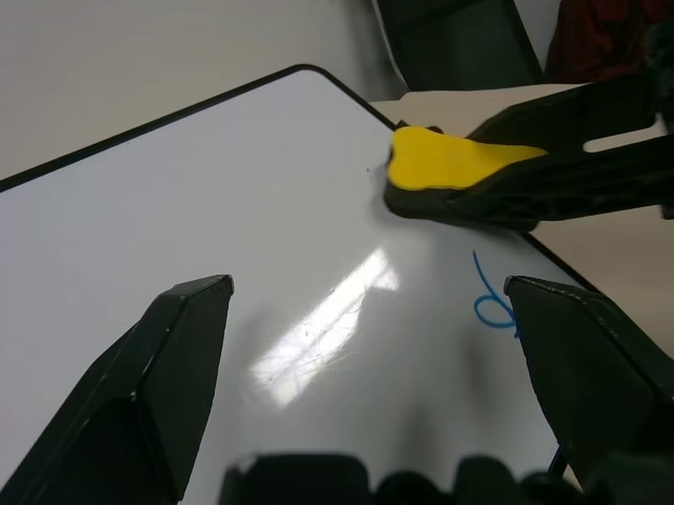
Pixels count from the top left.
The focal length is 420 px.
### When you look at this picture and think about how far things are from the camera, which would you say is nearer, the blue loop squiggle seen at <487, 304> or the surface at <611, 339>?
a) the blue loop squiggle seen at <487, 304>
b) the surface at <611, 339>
b) the surface at <611, 339>

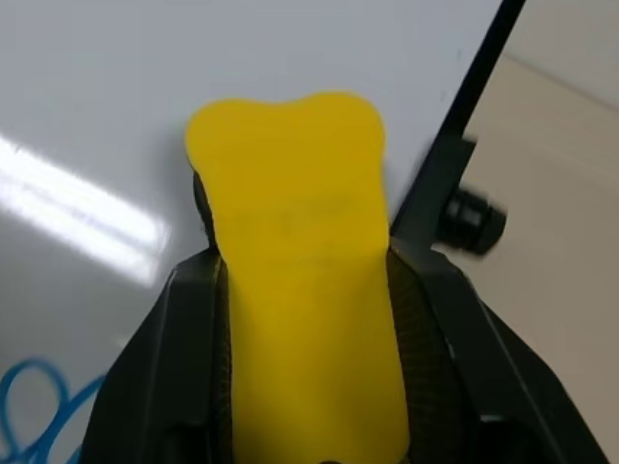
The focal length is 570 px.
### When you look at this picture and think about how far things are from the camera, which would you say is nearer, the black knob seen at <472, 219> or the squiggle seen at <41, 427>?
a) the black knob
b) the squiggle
b) the squiggle

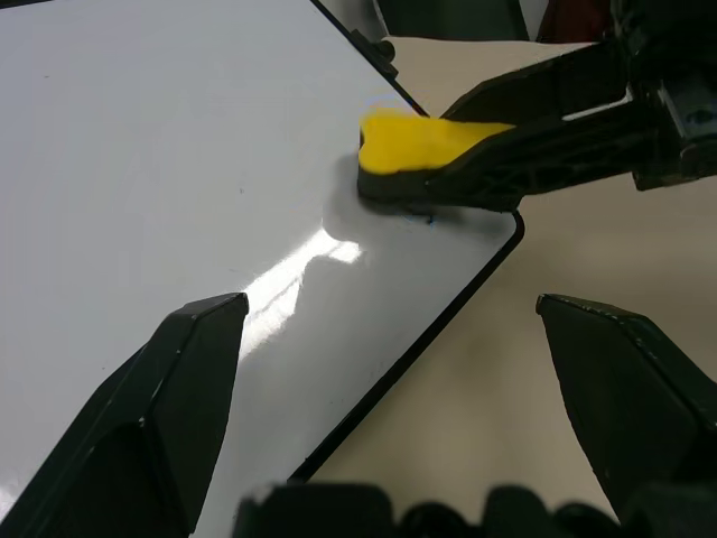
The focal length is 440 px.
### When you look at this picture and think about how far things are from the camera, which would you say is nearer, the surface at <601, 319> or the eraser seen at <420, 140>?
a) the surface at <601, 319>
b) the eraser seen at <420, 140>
a) the surface at <601, 319>

